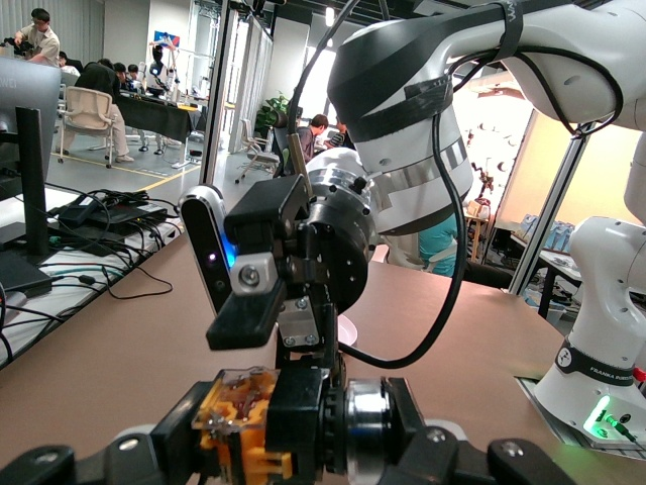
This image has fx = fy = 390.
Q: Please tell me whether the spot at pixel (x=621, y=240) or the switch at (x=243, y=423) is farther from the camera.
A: The spot at pixel (x=621, y=240).
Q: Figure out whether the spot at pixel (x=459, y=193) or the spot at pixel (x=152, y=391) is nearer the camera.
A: The spot at pixel (x=459, y=193).
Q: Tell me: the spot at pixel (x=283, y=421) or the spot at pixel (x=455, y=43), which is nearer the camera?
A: The spot at pixel (x=283, y=421).
